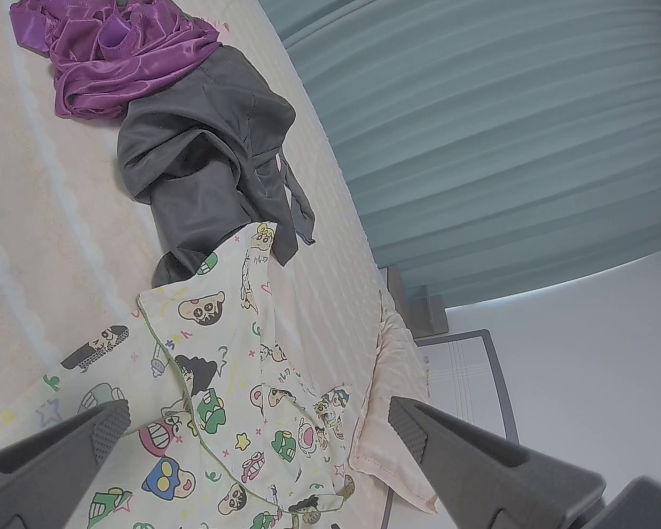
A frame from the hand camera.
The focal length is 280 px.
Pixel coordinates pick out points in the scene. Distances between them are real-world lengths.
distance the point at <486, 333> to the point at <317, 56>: 64 inches.
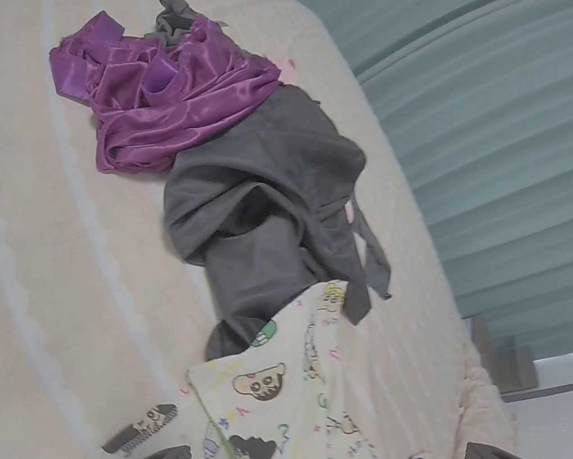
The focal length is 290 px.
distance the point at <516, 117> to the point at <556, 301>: 36 inches.
